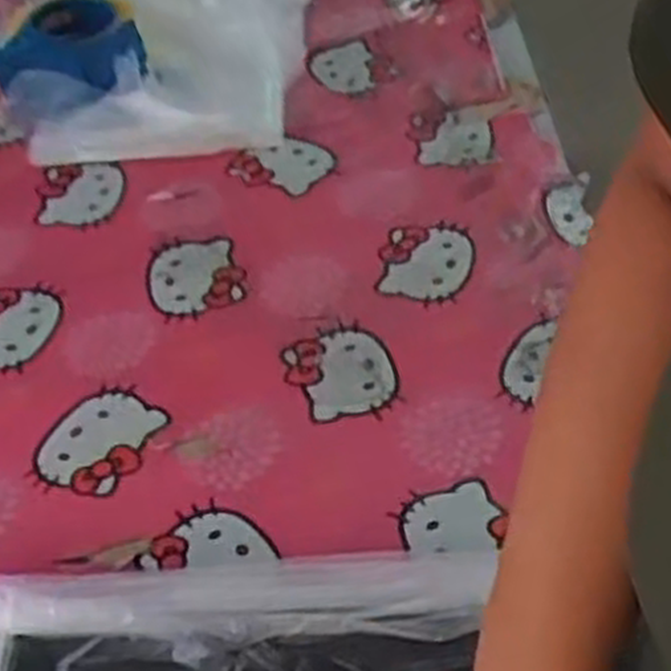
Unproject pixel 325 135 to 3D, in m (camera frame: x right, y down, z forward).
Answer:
(-0.008, -0.172, 0.886)

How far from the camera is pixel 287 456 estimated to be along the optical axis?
680mm

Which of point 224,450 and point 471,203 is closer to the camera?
point 224,450

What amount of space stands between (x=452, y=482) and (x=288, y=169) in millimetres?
334

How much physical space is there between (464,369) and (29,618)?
0.323 meters

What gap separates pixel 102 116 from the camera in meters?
0.900

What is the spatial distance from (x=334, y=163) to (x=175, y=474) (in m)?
0.317

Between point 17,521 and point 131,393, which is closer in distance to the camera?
point 17,521

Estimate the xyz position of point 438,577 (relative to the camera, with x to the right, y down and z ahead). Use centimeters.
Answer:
(5.7, 13.5, 57.2)

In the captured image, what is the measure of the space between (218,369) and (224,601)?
0.202 m

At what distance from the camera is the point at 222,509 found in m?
0.656

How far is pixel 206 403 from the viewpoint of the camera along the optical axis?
70.8 cm

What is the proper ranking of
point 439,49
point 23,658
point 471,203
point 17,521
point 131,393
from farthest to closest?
point 439,49, point 471,203, point 131,393, point 17,521, point 23,658

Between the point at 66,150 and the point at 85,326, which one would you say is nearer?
the point at 85,326

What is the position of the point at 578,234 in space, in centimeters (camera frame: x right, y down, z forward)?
(18.7, -7.8, 78.5)

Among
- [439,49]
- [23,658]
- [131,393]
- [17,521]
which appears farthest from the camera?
[439,49]

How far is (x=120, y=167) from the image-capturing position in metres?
0.877

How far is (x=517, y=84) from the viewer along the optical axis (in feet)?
3.019

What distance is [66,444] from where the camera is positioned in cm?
69.3

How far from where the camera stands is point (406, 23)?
0.990 m

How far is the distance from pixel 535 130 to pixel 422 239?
6.58 inches

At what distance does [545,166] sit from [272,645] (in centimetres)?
46.8

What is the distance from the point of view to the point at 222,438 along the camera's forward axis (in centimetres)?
68.6
